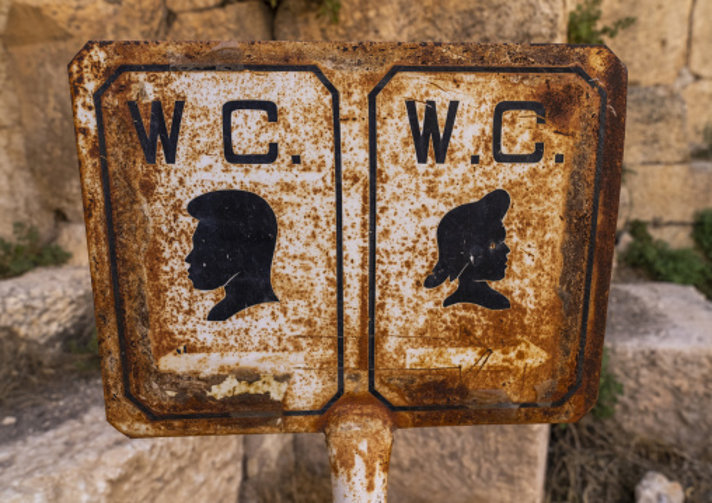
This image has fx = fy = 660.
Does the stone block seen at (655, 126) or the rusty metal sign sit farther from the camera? the stone block
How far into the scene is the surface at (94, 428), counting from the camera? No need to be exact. 118 cm
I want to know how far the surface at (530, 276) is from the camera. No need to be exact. 72 cm
